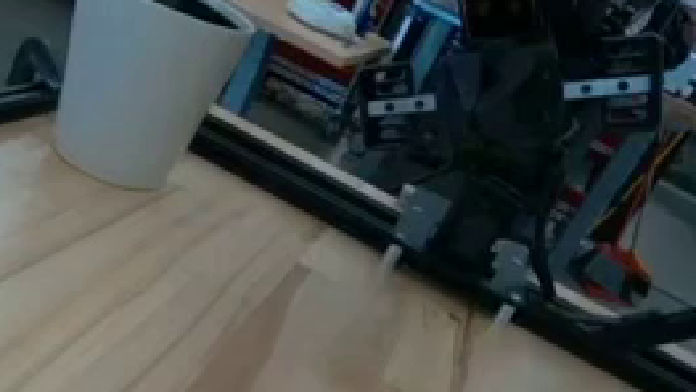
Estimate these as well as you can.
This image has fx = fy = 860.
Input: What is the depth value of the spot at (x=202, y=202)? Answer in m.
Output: around 0.682m
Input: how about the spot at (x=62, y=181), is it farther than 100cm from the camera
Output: no
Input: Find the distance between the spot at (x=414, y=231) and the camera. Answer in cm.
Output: around 76.8cm
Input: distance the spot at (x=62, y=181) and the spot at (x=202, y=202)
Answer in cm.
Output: around 12.3cm
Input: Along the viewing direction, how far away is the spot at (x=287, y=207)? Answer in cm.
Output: around 77.0cm
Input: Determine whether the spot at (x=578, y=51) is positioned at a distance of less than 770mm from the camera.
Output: yes
